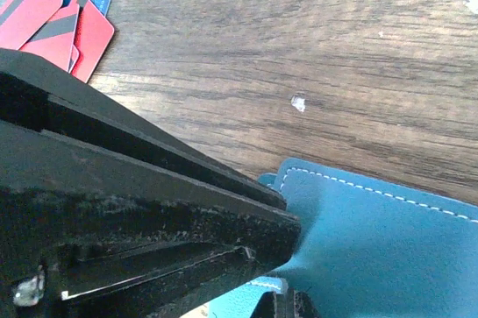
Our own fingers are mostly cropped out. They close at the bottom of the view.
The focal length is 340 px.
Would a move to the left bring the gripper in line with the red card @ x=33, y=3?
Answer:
yes
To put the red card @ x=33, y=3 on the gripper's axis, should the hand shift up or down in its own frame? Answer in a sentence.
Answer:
To aim directly at the red card @ x=33, y=3, the end effector must shift, in its own frame, up.
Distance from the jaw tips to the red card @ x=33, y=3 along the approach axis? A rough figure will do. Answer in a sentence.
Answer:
In the pointing direction, the distance still to close between the jaws and the red card @ x=33, y=3 is 0.19m.
